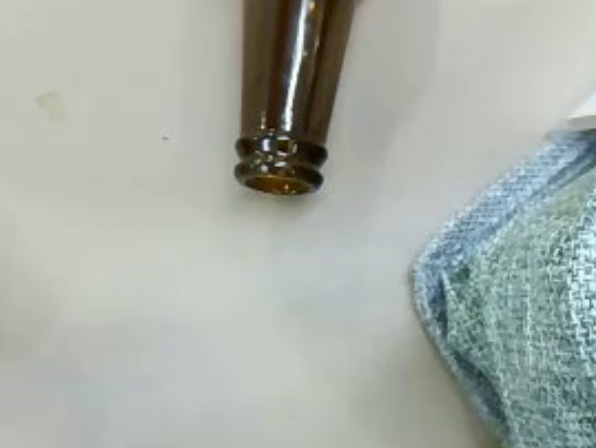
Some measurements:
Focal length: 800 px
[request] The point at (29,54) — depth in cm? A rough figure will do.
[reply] It's about 28 centimeters away.
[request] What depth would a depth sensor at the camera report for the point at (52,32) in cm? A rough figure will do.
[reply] It's roughly 28 centimeters from the lens.
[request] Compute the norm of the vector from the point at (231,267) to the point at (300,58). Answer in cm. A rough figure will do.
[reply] Close to 7 centimeters.
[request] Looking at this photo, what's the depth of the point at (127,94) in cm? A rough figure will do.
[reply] I'd say 27 centimeters.
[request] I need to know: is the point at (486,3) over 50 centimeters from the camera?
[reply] No
